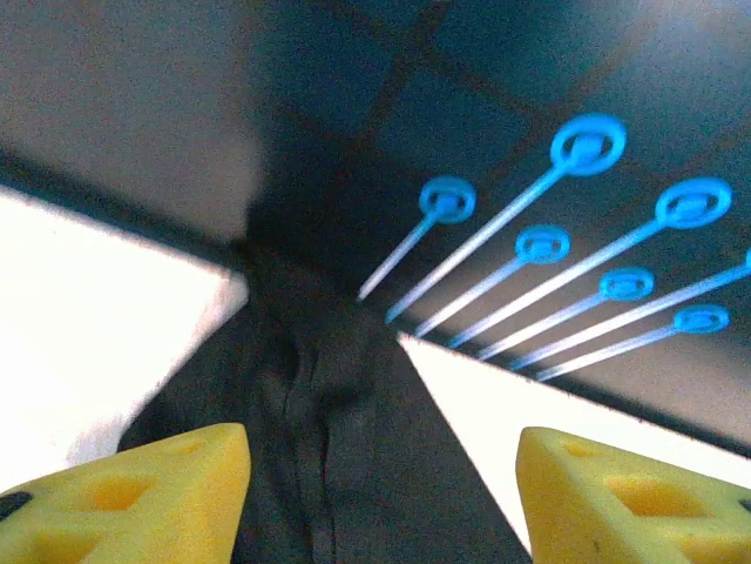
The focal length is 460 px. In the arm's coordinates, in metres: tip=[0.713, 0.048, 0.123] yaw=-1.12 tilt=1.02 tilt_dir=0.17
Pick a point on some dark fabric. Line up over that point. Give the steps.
Dark fabric: pixel (364, 476)
Where the gripper would land: (280, 481)
Error right in the picture ≈ 0.033 m
Error up in the picture ≈ 0.003 m
Picture right, in the arm's axes = (cos(yaw), sin(yaw)) = (cos(-1.12), sin(-1.12)) = (0.436, -0.900)
Picture up, in the arm's axes = (-sin(yaw), cos(yaw)) = (0.900, 0.436)
Move = error right × picture right + error up × picture up = 0.033 × (0.436, -0.900) + 0.003 × (0.900, 0.436) = (0.017, -0.028) m
Target = tip + move = (0.713, 0.048) + (0.017, -0.028) = (0.730, 0.020) m
Length of the move = √(0.017² + (-0.028)²) = 0.033 m
Already lined up (within 0.02 m)? 0.033 ≥ 0.02, so no
